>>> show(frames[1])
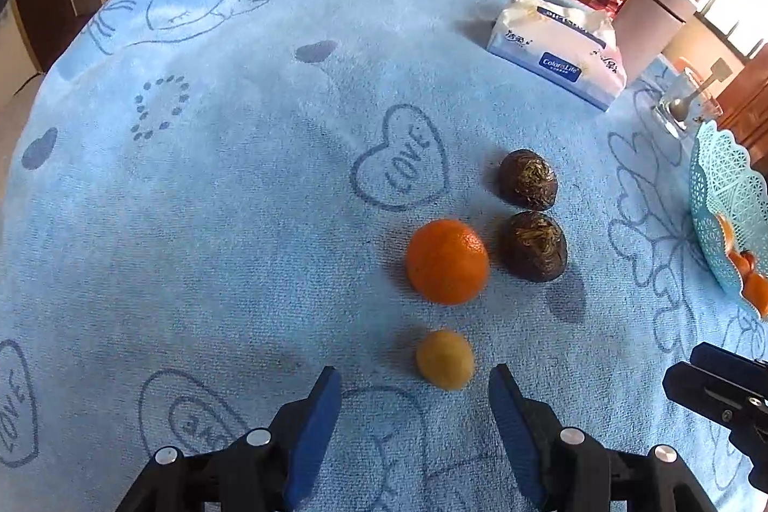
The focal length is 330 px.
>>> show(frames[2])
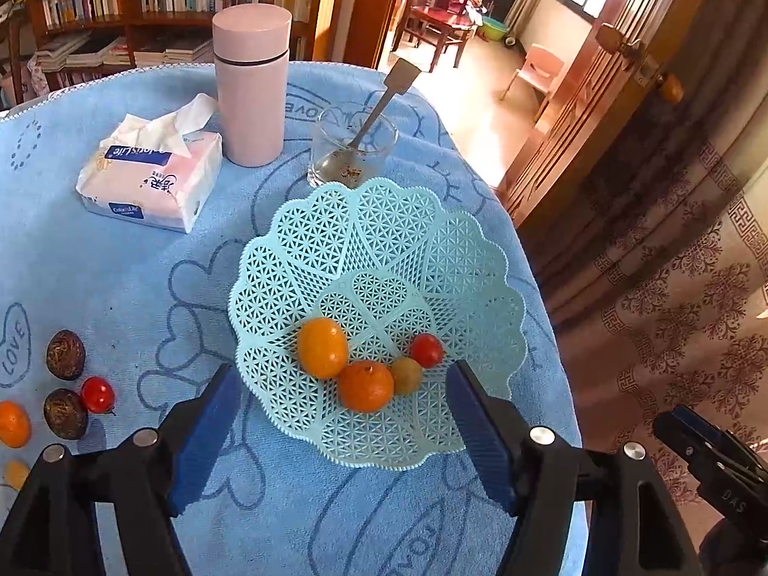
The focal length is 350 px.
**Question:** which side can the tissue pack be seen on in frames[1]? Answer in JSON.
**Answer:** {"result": "right"}

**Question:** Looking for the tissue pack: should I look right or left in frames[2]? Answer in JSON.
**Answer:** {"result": "left"}

